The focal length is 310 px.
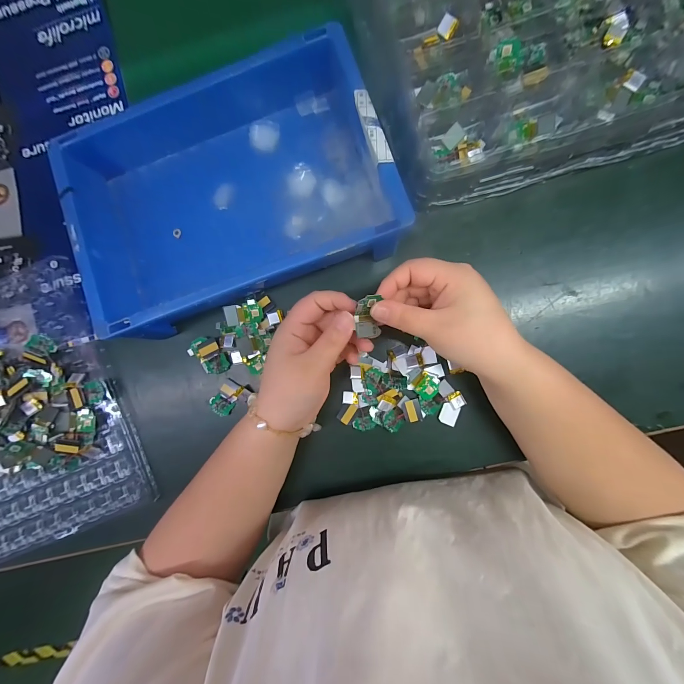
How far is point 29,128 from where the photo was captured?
0.381m

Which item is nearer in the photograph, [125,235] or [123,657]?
[123,657]

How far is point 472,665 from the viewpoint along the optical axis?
16.4cm

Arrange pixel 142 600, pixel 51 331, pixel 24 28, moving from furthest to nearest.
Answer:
pixel 24 28, pixel 51 331, pixel 142 600

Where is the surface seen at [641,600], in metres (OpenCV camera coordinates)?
(0.176, 0.152, 0.180)

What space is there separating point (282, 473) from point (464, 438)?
7.48 inches

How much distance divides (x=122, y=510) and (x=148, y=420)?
0.099 m

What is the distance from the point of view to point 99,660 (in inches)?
8.20

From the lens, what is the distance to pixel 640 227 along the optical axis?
320mm

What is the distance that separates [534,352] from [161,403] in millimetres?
379

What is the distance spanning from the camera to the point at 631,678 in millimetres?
140

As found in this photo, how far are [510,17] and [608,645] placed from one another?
473mm

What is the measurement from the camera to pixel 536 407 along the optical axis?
0.242 m

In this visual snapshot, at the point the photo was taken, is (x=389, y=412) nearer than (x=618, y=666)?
No

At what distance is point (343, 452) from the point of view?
32.5cm

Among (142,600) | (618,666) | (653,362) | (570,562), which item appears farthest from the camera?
(653,362)

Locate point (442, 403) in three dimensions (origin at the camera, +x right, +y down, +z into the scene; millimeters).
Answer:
(106, 65, 322)

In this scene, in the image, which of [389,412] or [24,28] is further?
[24,28]

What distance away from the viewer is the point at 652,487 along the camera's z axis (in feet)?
0.794

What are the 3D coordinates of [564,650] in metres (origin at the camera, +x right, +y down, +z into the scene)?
(0.108, 0.149, 0.148)

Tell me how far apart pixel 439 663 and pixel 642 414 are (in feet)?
1.022

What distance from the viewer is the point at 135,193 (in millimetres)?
343

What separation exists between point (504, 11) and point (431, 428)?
408mm
